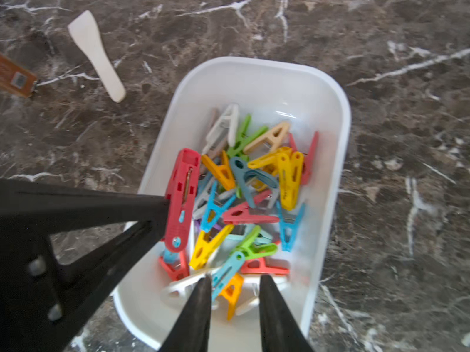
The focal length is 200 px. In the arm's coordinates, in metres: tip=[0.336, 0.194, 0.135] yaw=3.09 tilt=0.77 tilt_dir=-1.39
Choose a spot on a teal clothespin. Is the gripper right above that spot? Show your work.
Teal clothespin: pixel (242, 171)
Going straight down, the gripper lands at: (258, 260)
Gap right in the picture ~ -0.012 m
Gap up in the picture ~ 0.080 m
Picture right, in the arm's axes = (cos(yaw), sin(yaw)) = (cos(3.09), sin(3.09)) = (-0.999, 0.052)
Picture up, in the arm's axes = (-sin(yaw), cos(yaw)) = (-0.052, -0.999)
Move = gap right * picture right + gap up * picture up = -0.012 * (-0.999, 0.052) + 0.080 * (-0.052, -0.999) = (0.008, -0.081) m
Goal = tip + move = (0.336, 0.194) + (0.008, -0.081) = (0.344, 0.113) m
Length of the move = sqrt(0.008**2 + (-0.081)**2) = 0.081 m
Lined up (within 0.02 m)? 0.081 >= 0.02, so no
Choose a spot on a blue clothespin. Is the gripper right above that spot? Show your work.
Blue clothespin: pixel (287, 226)
Going straight down, the gripper lands at: (258, 260)
Gap right in the picture ~ 0.029 m
Gap up in the picture ~ 0.032 m
Picture right, in the arm's axes = (cos(yaw), sin(yaw)) = (cos(3.09), sin(3.09)) = (-0.999, 0.052)
Picture up, in the arm's axes = (-sin(yaw), cos(yaw)) = (-0.052, -0.999)
Move = gap right * picture right + gap up * picture up = 0.029 * (-0.999, 0.052) + 0.032 * (-0.052, -0.999) = (-0.031, -0.030) m
Goal = tip + move = (0.336, 0.194) + (-0.031, -0.030) = (0.305, 0.164) m
Length of the move = sqrt((-0.031)**2 + (-0.030)**2) = 0.043 m
Lined up (within 0.02 m)? 0.043 >= 0.02, so no
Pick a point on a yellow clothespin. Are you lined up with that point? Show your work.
Yellow clothespin: pixel (206, 245)
Going straight down, the gripper lands at: (258, 260)
Gap right in the picture ~ -0.050 m
Gap up in the picture ~ 0.014 m
Picture right, in the arm's axes = (cos(yaw), sin(yaw)) = (cos(3.09), sin(3.09)) = (-0.999, 0.052)
Picture up, in the arm's axes = (-sin(yaw), cos(yaw)) = (-0.052, -0.999)
Move = gap right * picture right + gap up * picture up = -0.050 * (-0.999, 0.052) + 0.014 * (-0.052, -0.999) = (0.049, -0.017) m
Goal = tip + move = (0.336, 0.194) + (0.049, -0.017) = (0.385, 0.177) m
Length of the move = sqrt(0.049**2 + (-0.017)**2) = 0.052 m
Lined up (within 0.02 m)? 0.052 >= 0.02, so no
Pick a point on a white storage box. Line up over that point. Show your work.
White storage box: pixel (277, 91)
Going straight down, the gripper lands at: (258, 260)
Gap right in the picture ~ 0.028 m
Gap up in the picture ~ 0.160 m
Picture right, in the arm's axes = (cos(yaw), sin(yaw)) = (cos(3.09), sin(3.09)) = (-0.999, 0.052)
Picture up, in the arm's axes = (-sin(yaw), cos(yaw)) = (-0.052, -0.999)
Move = gap right * picture right + gap up * picture up = 0.028 * (-0.999, 0.052) + 0.160 * (-0.052, -0.999) = (-0.036, -0.158) m
Goal = tip + move = (0.336, 0.194) + (-0.036, -0.158) = (0.300, 0.036) m
Length of the move = sqrt((-0.036)**2 + (-0.158)**2) = 0.162 m
Lined up before the move (within 0.02 m)? 0.162 >= 0.02, so no
